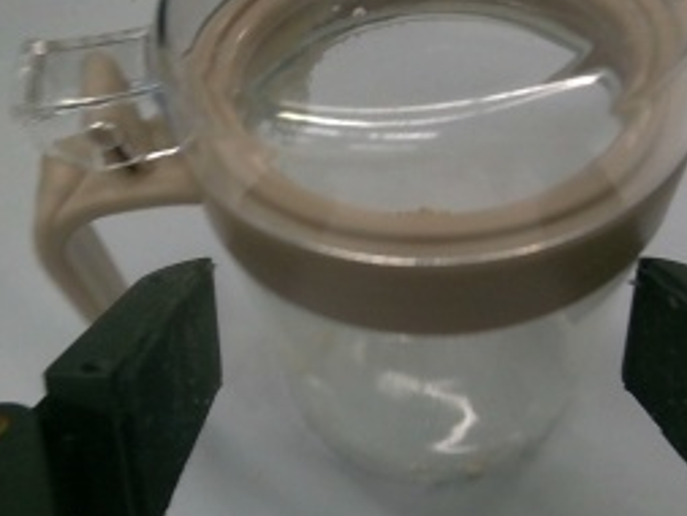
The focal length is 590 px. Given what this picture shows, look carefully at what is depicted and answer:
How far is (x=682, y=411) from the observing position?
7.8 cm

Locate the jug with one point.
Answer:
[441,253]

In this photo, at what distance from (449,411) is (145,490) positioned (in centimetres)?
9.8

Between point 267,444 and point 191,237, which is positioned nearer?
point 267,444

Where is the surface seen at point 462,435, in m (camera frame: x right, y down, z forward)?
(0.030, 0.045, 0.147)

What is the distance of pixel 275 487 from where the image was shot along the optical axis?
14.6 cm

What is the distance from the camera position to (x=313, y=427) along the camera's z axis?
6.06 inches

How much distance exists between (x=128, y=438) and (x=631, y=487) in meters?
0.118

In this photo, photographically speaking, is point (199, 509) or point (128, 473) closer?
point (128, 473)

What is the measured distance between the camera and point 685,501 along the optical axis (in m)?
0.131

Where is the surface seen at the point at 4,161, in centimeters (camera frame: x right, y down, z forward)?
(-13.0, -3.7, 23.3)

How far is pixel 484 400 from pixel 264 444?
0.058m

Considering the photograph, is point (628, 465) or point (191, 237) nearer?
point (628, 465)

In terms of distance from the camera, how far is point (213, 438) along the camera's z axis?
6.14 inches

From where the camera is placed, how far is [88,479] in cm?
6.7

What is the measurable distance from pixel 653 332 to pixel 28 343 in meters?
0.171

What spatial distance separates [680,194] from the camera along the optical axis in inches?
7.14

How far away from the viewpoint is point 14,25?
0.292 meters
